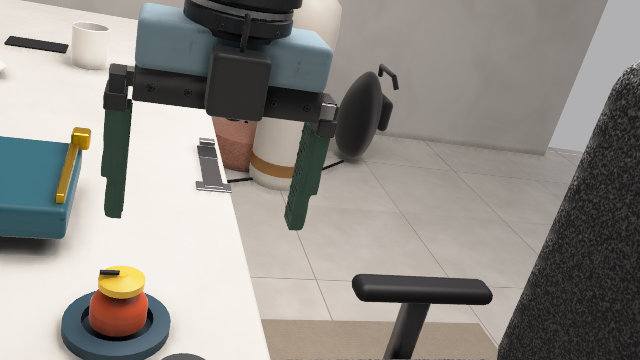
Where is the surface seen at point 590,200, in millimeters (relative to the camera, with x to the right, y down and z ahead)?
(435, 33, 957)

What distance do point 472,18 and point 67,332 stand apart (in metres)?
3.564

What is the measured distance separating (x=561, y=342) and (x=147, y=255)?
0.682m

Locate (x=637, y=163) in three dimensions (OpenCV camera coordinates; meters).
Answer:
(0.467, -0.024, 0.877)

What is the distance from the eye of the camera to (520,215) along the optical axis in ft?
10.710

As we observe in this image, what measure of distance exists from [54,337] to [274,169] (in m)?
2.187

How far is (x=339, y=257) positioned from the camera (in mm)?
2434

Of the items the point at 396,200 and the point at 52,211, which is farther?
the point at 396,200

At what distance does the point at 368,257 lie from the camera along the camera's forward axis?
97.88 inches

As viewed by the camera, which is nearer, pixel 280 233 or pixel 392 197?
pixel 280 233

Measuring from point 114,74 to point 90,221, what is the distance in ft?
1.819

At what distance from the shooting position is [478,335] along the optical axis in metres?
2.137

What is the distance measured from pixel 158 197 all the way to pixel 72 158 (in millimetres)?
160

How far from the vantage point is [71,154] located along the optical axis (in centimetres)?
83.5

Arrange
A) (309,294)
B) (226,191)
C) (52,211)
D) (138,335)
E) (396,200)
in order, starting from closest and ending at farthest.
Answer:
(138,335)
(52,211)
(226,191)
(309,294)
(396,200)

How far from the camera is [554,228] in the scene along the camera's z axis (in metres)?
1.037

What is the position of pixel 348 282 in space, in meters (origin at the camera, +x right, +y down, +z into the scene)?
(0.109, 0.393, 2.282)

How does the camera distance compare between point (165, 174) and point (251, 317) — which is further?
point (165, 174)

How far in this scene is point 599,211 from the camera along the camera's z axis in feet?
3.075

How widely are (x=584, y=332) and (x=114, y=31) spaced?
1514 millimetres

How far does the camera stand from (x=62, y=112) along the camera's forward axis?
1164 mm

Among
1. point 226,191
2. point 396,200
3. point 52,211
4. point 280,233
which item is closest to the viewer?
point 52,211

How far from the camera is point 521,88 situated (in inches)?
160.50
